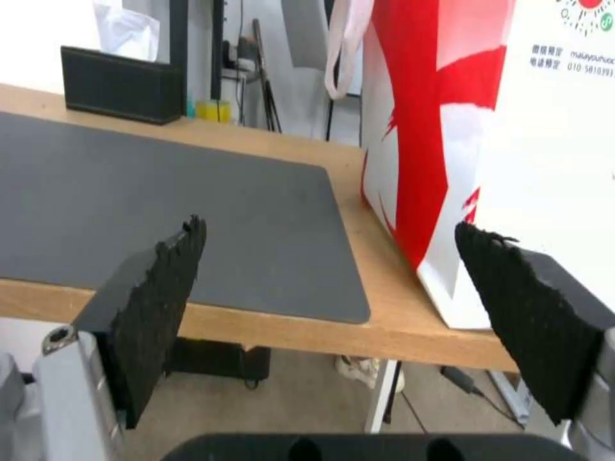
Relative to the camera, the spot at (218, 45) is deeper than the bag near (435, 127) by 115.2 cm.
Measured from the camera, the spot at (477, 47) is 21.2 cm away.
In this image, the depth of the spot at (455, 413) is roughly 132.3 cm.
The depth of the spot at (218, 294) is 25.7 cm.
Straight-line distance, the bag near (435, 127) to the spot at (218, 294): 20.5 cm.
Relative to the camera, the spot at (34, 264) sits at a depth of 25.6 cm.
